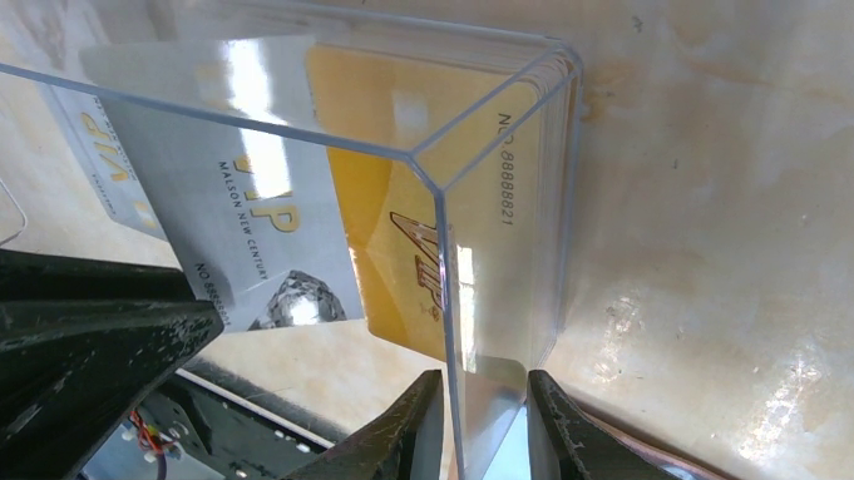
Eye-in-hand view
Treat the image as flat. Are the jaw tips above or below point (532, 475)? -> The jaw tips appear above point (532, 475) in the image.
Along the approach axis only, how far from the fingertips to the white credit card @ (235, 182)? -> Roughly 1.2 in ahead of the tips.
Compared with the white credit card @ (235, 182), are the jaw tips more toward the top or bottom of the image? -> The jaw tips are nearer the bottom of the image than the white credit card @ (235, 182).
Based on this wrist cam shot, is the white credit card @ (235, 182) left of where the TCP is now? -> yes
